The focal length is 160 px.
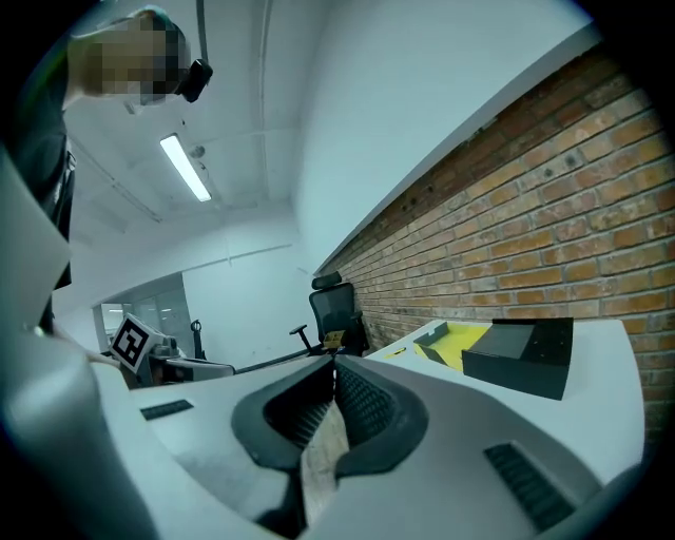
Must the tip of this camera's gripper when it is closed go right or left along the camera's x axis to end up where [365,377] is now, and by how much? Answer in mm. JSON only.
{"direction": "right", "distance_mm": 22}

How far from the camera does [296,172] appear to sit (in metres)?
2.124

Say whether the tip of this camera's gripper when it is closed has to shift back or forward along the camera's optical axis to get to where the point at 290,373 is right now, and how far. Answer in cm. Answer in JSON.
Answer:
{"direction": "back", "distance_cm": 2.5}

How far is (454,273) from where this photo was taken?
619 mm

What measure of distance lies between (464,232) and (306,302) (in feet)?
8.596

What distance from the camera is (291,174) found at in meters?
2.408

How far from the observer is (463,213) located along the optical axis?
1.699 feet

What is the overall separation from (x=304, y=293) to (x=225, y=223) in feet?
6.745

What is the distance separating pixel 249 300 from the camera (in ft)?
8.365

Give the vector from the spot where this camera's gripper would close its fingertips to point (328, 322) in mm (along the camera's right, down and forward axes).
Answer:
(-97, 471, 1516)

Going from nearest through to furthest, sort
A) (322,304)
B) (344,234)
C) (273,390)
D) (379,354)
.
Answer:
(273,390)
(379,354)
(344,234)
(322,304)

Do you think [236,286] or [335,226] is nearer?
[335,226]

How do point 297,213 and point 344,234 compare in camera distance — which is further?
point 297,213

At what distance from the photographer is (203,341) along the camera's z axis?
7.126 feet

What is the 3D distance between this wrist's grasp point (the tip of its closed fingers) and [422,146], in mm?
696

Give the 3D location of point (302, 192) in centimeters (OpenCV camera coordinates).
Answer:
(-52.1, -114.7, 212.1)

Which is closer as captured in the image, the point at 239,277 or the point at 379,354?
the point at 379,354

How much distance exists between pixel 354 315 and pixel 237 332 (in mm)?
2304

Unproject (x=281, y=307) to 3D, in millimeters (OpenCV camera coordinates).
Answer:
(-1010, 622, 2681)

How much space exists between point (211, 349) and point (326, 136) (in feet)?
11.292

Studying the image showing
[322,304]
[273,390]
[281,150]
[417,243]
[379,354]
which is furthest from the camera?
[281,150]

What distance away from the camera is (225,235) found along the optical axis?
8.479 ft

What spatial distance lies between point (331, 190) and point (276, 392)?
4.619 feet

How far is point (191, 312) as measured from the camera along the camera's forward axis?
2195 mm

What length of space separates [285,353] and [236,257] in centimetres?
192.6

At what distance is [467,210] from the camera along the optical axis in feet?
1.631

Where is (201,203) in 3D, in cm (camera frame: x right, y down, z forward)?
(-247.5, -125.6, 223.5)
